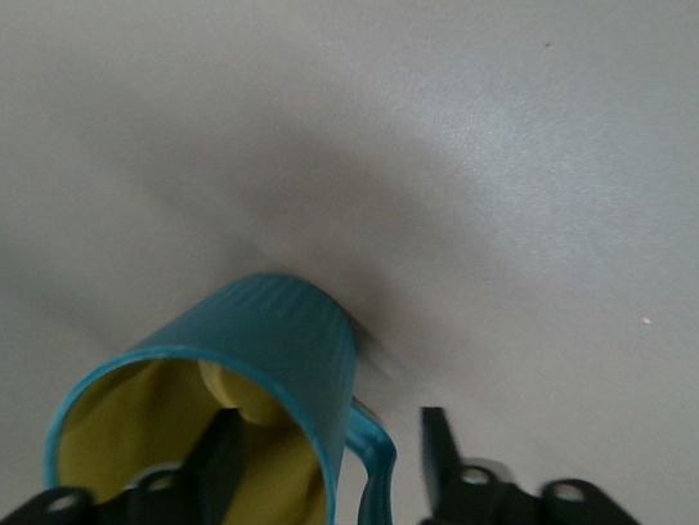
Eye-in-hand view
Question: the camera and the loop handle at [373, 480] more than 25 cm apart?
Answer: No.

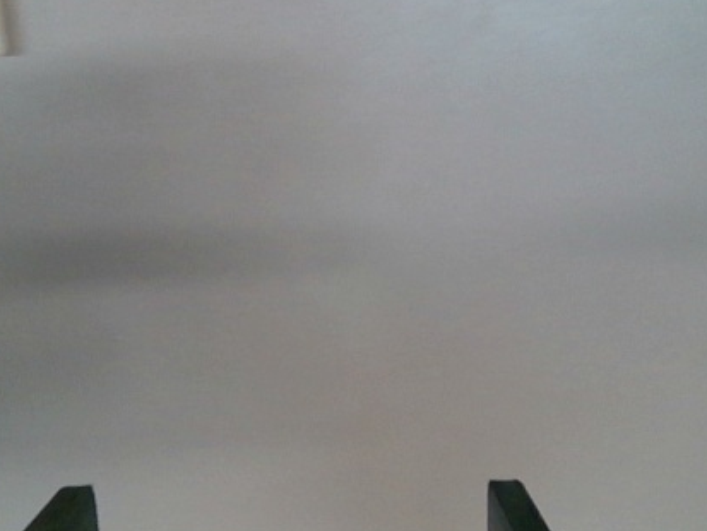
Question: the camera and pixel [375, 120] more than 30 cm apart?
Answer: Yes.

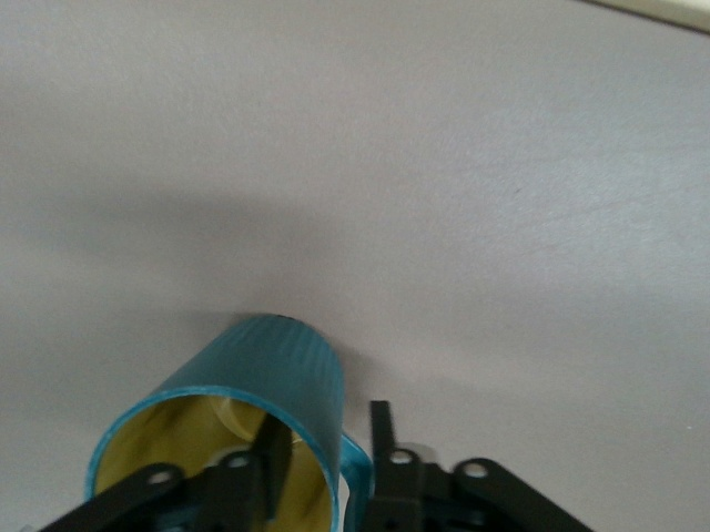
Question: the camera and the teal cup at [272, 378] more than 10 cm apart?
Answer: Yes.

